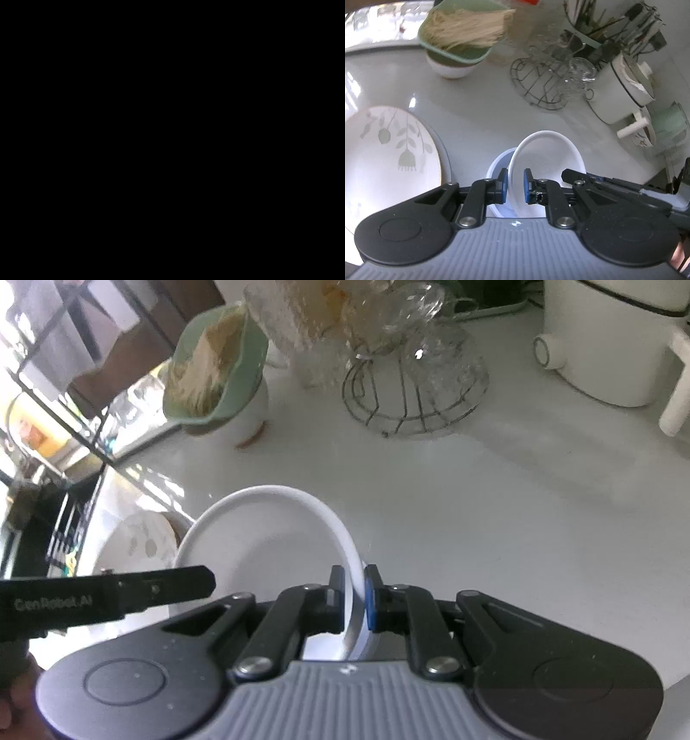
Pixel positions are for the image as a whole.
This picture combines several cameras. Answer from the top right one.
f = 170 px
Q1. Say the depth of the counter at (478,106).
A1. 0.299 metres

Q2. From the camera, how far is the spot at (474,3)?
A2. 0.210 metres

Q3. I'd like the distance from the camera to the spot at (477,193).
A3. 0.087 metres

